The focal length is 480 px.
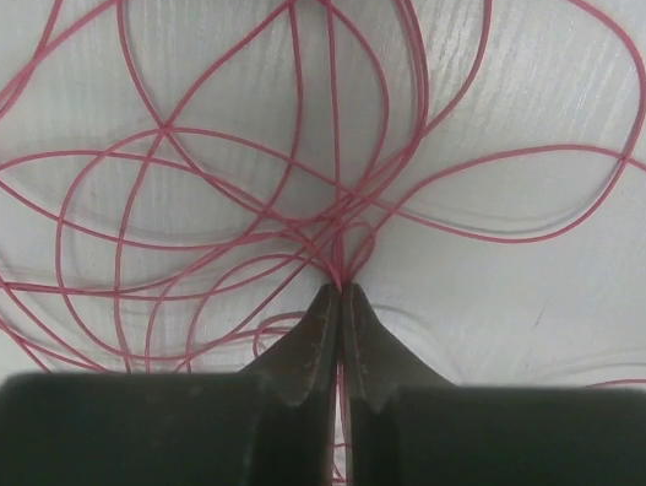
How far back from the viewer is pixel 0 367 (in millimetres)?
170

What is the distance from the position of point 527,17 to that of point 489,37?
0.033 feet

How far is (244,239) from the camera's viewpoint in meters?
0.15

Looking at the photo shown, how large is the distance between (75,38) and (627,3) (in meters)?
0.14

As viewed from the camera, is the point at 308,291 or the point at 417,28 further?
the point at 308,291

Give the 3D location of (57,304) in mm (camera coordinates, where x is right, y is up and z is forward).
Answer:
(-87, -20, 158)

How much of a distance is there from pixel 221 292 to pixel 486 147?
9.1 centimetres

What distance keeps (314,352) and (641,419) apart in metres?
0.06

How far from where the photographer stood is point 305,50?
122 millimetres

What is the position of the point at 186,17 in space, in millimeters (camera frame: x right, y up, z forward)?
(-34, 56, 120)

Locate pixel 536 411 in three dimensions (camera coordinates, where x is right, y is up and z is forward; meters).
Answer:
(0.015, -0.012, 0.032)

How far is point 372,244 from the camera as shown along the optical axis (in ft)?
0.48

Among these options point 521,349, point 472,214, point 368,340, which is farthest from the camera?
point 521,349

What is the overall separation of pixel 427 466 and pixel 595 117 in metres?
0.13

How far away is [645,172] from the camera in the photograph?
13.2 centimetres

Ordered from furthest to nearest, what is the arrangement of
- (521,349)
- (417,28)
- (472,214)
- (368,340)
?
1. (521,349)
2. (472,214)
3. (417,28)
4. (368,340)

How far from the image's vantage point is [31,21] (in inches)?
4.79

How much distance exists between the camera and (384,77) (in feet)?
0.41

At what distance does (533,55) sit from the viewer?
0.12 meters

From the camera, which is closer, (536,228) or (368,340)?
(368,340)

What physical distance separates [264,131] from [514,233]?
0.08m

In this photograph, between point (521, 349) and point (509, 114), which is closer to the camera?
point (509, 114)

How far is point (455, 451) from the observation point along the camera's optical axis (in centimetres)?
3.1
